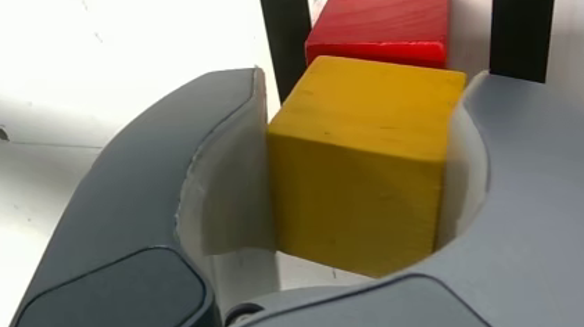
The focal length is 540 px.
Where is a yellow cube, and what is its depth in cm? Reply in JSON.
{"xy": [357, 133], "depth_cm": 11.9}
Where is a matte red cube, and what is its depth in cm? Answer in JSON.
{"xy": [394, 27], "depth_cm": 16.0}
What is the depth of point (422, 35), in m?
0.15
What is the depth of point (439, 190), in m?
0.11
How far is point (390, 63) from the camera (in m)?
0.15
